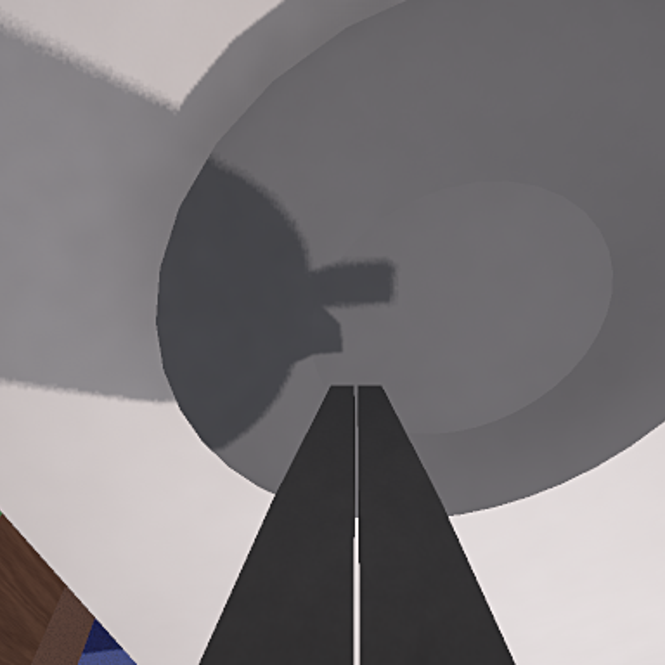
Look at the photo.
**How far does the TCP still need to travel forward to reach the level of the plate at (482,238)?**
In the pointing direction, the distance still to close between the jaws and the plate at (482,238) is 2.2 cm.

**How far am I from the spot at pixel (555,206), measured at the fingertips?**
Measured from the fingertips, the spot at pixel (555,206) is 6.8 cm away.

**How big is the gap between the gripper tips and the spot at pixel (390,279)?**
Measured from the fingertips, the spot at pixel (390,279) is 3.2 cm away.

